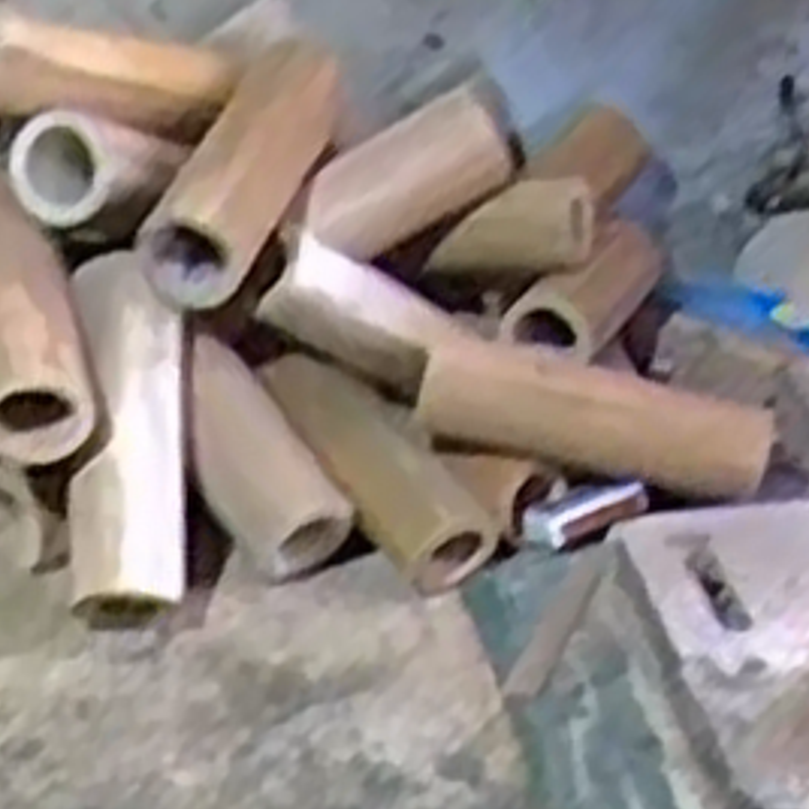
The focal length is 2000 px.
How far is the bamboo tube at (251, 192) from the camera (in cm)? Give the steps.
Endpoints: (326, 49), (164, 298)
Actual span ≈ 15.4 cm
Span in the image = √((326 - 164)² + (298 - 49)²) = 297 px
Distance = focal length × actual span / span in the image = 2000 × 15.4 / 297 = 103.7 cm
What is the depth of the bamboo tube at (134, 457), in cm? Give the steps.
Endpoints: (127, 252), (127, 616)
Actual span ≈ 17.7 cm
Span in the image = 616 - 252 = 364 px
Distance = focal length × actual span / span in the image = 2000 × 17.7 / 364 = 97.3 cm
